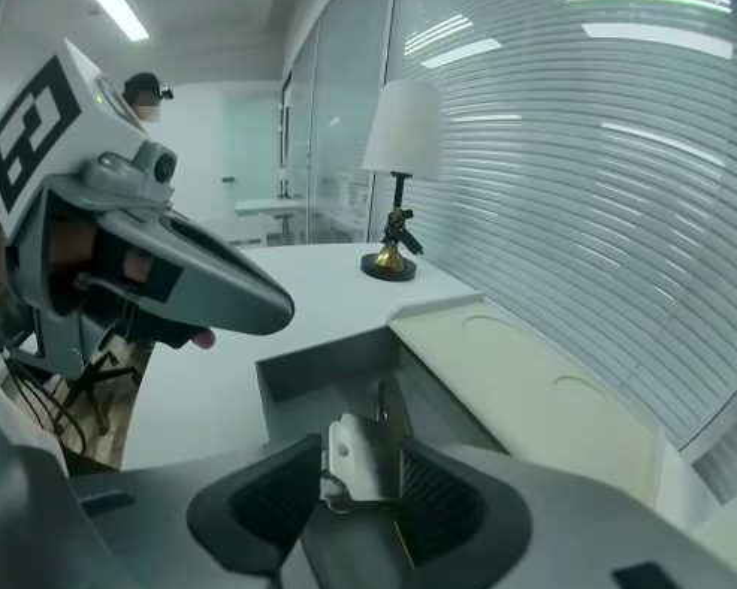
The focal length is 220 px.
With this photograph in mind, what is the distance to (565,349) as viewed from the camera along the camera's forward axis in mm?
342

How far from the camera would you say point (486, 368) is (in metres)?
0.164

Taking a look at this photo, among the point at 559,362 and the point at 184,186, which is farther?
the point at 184,186

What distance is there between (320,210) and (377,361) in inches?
66.02

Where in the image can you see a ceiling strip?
[114, 6]

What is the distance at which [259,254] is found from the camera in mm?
597

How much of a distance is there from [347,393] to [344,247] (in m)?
0.571

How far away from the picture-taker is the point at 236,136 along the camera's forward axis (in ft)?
9.464

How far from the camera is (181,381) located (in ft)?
0.632

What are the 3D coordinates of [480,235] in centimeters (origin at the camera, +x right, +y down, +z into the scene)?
(26.3, -14.3, 50.6)

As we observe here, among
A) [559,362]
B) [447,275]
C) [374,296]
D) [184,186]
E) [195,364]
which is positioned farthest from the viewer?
[184,186]

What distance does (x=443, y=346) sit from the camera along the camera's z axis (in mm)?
184

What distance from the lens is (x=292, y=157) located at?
98.64 inches

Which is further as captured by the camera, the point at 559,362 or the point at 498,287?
the point at 498,287

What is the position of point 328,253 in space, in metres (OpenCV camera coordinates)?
(-0.116, -0.121, 0.650)

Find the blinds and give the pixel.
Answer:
(683,129)

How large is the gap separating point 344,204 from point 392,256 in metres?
0.859

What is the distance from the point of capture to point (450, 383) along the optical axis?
0.150 metres

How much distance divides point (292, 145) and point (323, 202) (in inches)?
60.12
